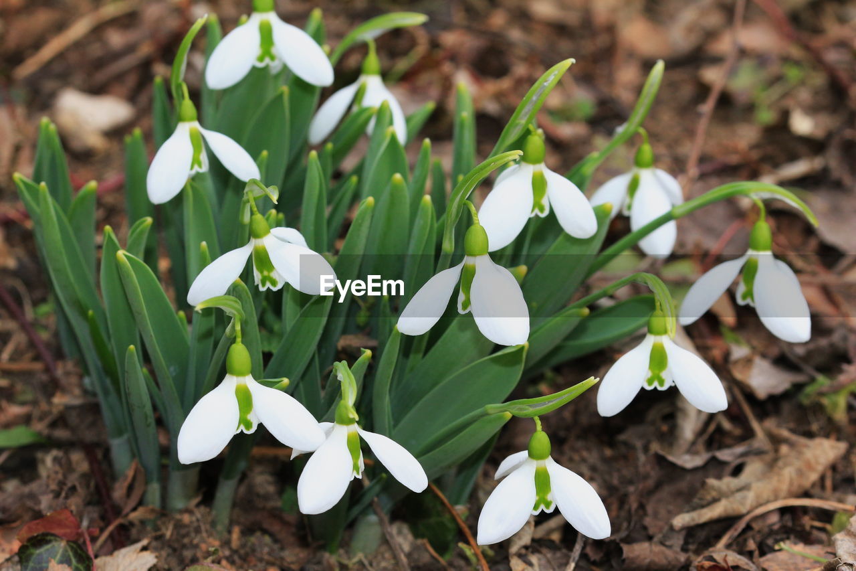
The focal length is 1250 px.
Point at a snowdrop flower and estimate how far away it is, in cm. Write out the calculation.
Position in the image: (243, 413)
Edge pixels: (185, 420), (305, 408)
Size in pixels = sqrt((305 - 185)^2 + (420 - 408)^2) = 121 px
True size: about 3.3 cm
Depth = focal length * true size / size in pixels = 1250 * 3.3 / 121 = 34.1 cm
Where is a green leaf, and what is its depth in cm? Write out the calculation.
Position in the image: (461, 396)
Edge pixels: (396, 440), (525, 351)
Size in pixels = sqrt((525 - 396)^2 + (440 - 351)^2) = 157 px
True size: about 4.9 cm
Depth = focal length * true size / size in pixels = 1250 * 4.9 / 157 = 39.0 cm
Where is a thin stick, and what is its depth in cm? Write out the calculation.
Position in the image: (777, 506)
Edge pixels: (714, 547), (852, 506)
Size in pixels = sqrt((852 - 714)^2 + (547 - 506)^2) = 144 px
True size: about 5.0 cm
Depth = focal length * true size / size in pixels = 1250 * 5.0 / 144 = 43.4 cm
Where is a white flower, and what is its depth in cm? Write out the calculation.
Position in the image: (266, 264)
Edge pixels: (196, 276), (321, 256)
Size in pixels = sqrt((321 - 196)^2 + (276 - 256)^2) = 127 px
True size: about 3.6 cm
Depth = focal length * true size / size in pixels = 1250 * 3.6 / 127 = 35.4 cm
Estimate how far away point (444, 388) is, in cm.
38.6
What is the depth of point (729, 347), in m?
0.500
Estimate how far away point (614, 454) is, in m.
0.475
